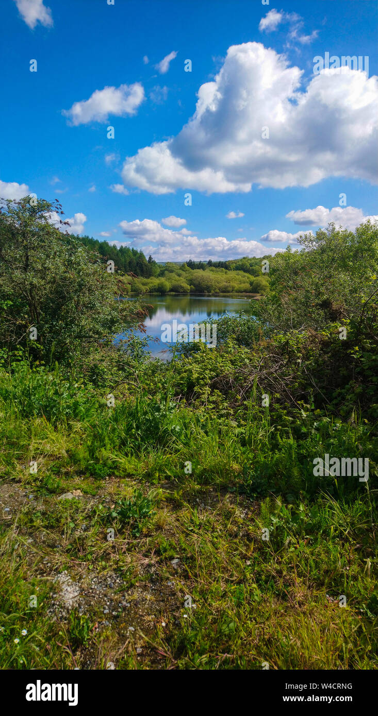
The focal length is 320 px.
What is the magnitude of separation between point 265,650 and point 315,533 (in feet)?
2.83

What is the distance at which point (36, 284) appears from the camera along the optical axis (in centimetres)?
800

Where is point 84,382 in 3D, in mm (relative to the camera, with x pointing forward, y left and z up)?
(6973, 2290, -536)

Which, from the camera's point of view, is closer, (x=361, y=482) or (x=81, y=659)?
(x=81, y=659)

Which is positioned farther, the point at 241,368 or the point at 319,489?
the point at 241,368

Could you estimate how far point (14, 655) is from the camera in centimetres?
149

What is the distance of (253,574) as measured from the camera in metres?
1.99

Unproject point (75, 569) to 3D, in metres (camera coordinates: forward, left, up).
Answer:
(2.02, 0.72, -1.34)

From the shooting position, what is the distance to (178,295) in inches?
2672

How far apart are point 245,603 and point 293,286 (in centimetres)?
1401

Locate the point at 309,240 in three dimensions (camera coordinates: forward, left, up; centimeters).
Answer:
(3050, -1155, 1128)

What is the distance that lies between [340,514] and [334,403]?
1949 millimetres

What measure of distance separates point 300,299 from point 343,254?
19.1 metres

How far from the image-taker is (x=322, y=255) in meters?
25.9

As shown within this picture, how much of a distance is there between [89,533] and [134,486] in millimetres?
597

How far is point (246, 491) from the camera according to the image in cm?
271

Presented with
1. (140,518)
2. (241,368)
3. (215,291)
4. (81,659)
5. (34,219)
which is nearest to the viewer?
(81,659)

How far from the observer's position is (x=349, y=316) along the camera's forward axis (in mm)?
5605

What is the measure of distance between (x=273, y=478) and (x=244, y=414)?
4.77 ft

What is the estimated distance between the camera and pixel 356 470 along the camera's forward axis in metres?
2.72

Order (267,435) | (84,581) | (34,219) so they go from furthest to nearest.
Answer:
(34,219) > (267,435) > (84,581)

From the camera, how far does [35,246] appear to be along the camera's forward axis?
8609mm

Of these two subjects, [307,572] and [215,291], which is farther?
[215,291]
